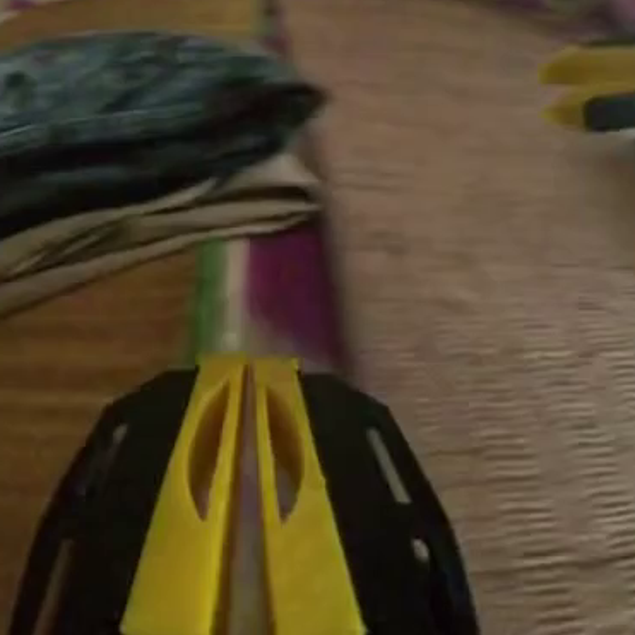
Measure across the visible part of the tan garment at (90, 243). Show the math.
Real span ≈ 5.5 cm
Edge pixels: (80, 213), (101, 277)
Span in pixels = √((101 - 80)² + (277 - 213)²) = 67 px
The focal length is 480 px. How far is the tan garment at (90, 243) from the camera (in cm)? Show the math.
Depth = focal length · real span / span in pixels = 480 · 5.5 / 67 = 39.4 cm
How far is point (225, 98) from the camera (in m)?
0.409
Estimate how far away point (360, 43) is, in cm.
83.4
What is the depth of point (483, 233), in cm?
43.3
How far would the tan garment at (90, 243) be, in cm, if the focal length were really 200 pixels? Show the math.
Depth = focal length · real span / span in pixels = 200 · 5.5 / 67 = 16.4 cm
